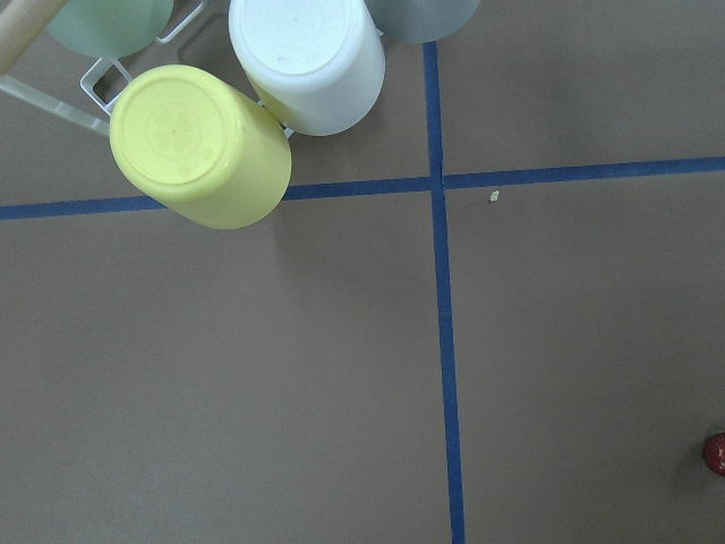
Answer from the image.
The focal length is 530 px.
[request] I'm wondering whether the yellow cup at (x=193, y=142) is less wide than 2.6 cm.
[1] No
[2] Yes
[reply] [1] No
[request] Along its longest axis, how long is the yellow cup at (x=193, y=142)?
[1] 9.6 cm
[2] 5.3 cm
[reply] [1] 9.6 cm
